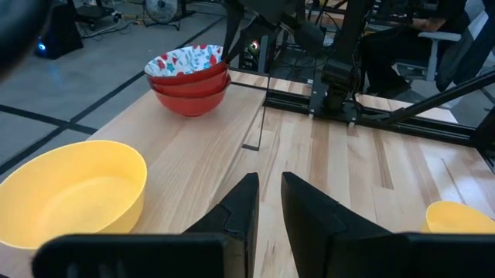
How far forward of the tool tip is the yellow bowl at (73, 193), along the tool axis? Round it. 5 inches.
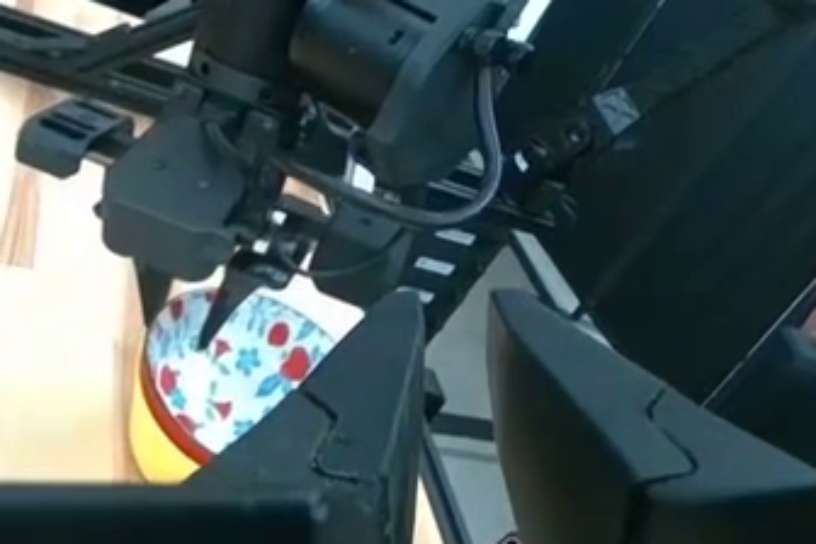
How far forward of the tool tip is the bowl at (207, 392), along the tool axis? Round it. 11 inches.
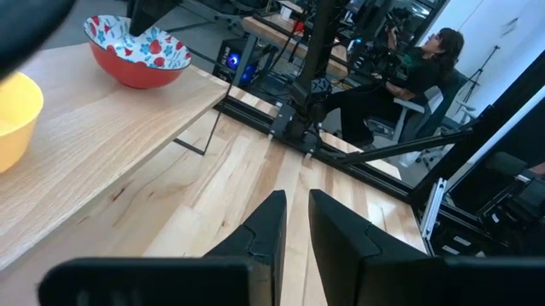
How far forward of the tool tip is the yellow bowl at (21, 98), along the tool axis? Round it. 4 inches.
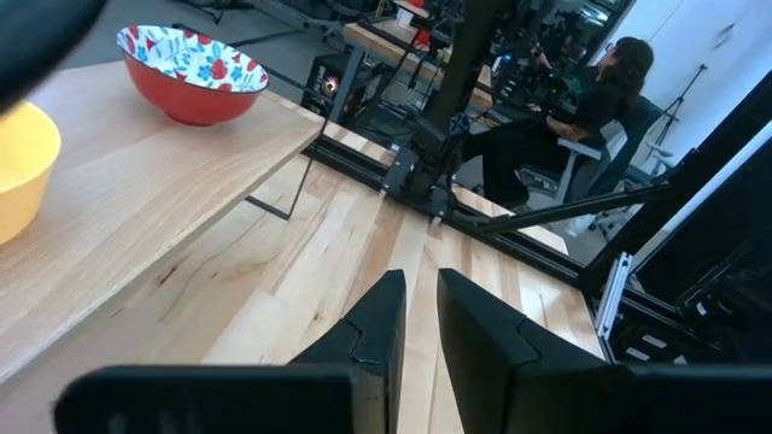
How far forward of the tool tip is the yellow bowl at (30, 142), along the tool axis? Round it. 4 inches.
